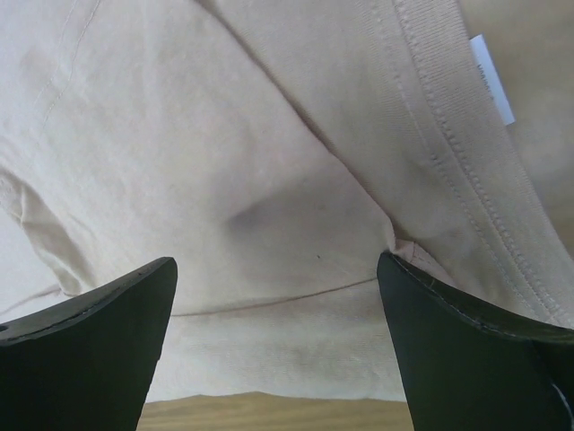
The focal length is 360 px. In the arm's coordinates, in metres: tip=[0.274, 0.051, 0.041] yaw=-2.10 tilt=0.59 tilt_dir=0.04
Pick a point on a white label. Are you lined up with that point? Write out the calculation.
White label: at (491, 79)
Spot straight below the gripper: (289, 247)
Offset right in the image: about 0.071 m
Offset up in the image: about 0.072 m
Image right, in the arm's axes = (cos(yaw), sin(yaw)) = (cos(-2.10), sin(-2.10)) = (-0.505, -0.863)
Image up, in the arm's axes = (-sin(yaw), cos(yaw)) = (0.863, -0.505)
Move = offset right * image right + offset up * image up = 0.071 * (-0.505, -0.863) + 0.072 * (0.863, -0.505) = (0.026, -0.098) m
New position = tip + move = (0.274, 0.051) + (0.026, -0.098) = (0.300, -0.047) m
Length of the move = sqrt(0.026^2 + (-0.098)^2) = 0.101 m
Lined up (within 0.02 m)? 0.101 >= 0.02, so no
